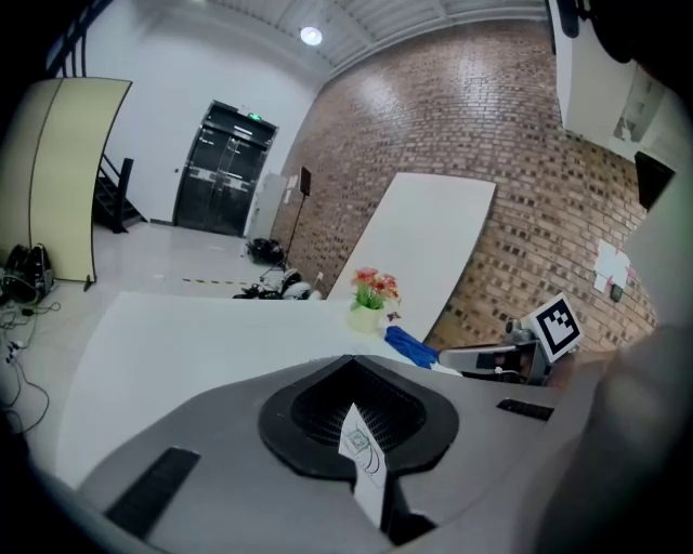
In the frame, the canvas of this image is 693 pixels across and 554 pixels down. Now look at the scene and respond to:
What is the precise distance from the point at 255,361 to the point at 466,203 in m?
1.352

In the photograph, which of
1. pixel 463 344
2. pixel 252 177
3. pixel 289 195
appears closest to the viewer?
pixel 463 344

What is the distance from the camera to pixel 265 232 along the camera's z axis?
3709 millimetres

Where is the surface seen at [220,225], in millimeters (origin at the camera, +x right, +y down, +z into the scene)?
(-3510, -1355, 3662)

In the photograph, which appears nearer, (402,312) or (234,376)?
(234,376)

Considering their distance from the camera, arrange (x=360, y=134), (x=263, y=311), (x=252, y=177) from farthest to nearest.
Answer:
(x=252, y=177) > (x=360, y=134) > (x=263, y=311)

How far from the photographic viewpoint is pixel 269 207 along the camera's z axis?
3.530 m

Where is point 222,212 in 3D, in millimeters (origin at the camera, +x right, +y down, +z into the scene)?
(-3411, -1688, 3580)

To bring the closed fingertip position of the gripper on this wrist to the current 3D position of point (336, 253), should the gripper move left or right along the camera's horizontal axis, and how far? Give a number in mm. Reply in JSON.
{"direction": "left", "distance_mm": 177}

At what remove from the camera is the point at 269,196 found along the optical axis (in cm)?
343.0

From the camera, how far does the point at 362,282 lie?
0.465 m

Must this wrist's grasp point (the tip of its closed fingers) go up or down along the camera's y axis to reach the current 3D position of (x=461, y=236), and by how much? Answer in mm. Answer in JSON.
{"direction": "up", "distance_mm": 304}

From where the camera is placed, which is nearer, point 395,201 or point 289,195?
point 395,201

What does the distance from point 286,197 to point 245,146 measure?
6.815 ft

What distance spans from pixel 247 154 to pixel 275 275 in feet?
11.923

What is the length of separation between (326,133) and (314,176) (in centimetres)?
100.9

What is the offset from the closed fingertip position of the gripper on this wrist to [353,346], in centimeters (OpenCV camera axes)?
(0.1, 13.2, 29.4)

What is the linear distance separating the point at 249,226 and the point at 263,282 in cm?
278.4

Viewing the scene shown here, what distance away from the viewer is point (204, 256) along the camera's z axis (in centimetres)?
220.7

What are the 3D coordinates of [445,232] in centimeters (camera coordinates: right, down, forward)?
(64.0, -29.1, 98.9)

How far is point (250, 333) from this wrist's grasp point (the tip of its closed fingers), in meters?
0.306

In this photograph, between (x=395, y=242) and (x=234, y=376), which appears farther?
(x=395, y=242)

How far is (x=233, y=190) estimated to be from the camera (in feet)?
11.629

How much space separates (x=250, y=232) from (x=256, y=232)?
36.4 centimetres

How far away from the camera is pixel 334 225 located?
6.824 feet

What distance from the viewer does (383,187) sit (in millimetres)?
1574

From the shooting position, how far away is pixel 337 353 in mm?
360
